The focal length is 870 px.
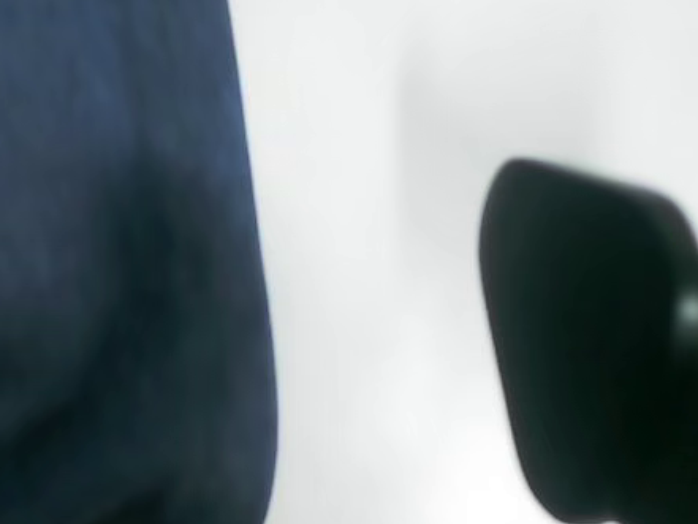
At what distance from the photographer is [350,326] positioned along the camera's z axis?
0.648ft

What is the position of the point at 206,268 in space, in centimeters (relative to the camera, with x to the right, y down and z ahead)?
(-2.7, 0.1, 15.9)

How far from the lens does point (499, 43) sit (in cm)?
21.2

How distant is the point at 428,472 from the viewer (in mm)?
202

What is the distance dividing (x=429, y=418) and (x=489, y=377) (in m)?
0.017

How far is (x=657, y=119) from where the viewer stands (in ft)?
0.737

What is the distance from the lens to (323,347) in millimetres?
195

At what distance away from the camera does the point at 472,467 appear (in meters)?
0.206

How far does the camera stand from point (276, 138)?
19.4cm

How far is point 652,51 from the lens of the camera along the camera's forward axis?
22.5 cm

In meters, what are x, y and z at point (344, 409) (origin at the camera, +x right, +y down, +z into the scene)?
(-0.002, 0.033, 0.196)

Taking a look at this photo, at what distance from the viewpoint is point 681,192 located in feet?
0.741

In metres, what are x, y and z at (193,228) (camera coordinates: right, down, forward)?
(-0.029, -0.006, 0.158)
